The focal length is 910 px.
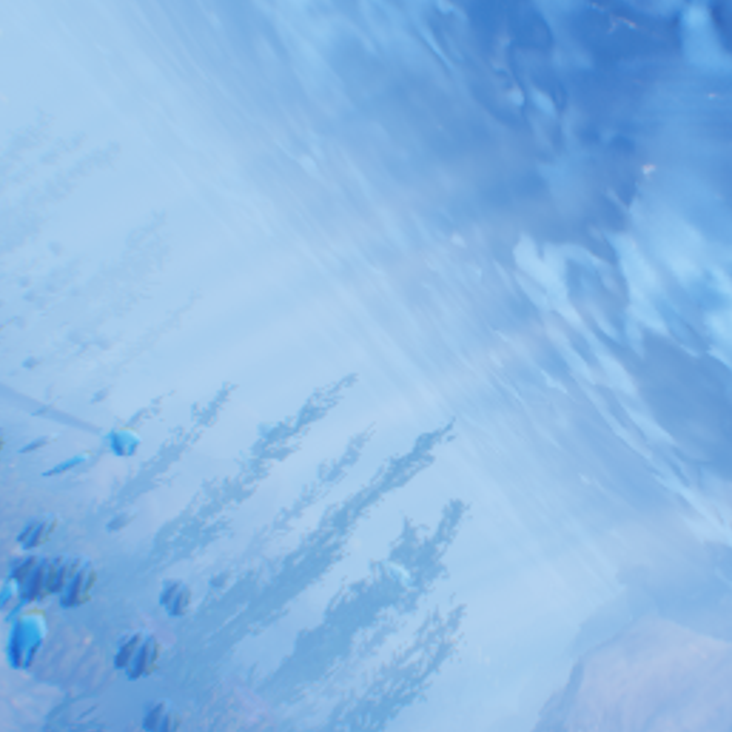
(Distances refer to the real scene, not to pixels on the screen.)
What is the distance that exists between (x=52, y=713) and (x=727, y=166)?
13.1 metres

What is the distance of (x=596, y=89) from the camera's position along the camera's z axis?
44.6 feet

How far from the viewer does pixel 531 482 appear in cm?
4287

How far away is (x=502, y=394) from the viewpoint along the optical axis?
112 feet

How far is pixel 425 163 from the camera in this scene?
22.6 meters

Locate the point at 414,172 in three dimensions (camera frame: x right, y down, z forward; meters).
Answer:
(1.47, -4.94, 23.85)

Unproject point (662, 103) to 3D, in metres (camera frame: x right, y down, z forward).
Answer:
(4.21, -3.68, 12.38)

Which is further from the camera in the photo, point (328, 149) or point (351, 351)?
point (351, 351)

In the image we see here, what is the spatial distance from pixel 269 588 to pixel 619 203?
11.5 meters

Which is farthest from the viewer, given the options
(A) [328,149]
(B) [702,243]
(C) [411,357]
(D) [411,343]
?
(C) [411,357]

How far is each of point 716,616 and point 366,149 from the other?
16989mm

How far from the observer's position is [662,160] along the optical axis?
13.4 metres

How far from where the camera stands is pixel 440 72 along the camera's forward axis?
18.1 m

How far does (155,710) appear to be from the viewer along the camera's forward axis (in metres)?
13.1

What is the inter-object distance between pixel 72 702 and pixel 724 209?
12.8m

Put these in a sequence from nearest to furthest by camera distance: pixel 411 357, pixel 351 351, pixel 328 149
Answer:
pixel 328 149 → pixel 411 357 → pixel 351 351

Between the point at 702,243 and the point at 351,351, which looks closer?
the point at 702,243

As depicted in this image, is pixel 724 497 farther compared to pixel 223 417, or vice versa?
pixel 223 417

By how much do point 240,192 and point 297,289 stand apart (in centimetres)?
1147

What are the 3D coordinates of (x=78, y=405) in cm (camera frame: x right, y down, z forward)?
(-1106, 172, 4021)

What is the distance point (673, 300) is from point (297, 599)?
80.1 ft

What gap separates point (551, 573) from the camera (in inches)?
2488

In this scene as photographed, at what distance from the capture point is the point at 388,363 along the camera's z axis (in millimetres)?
52132
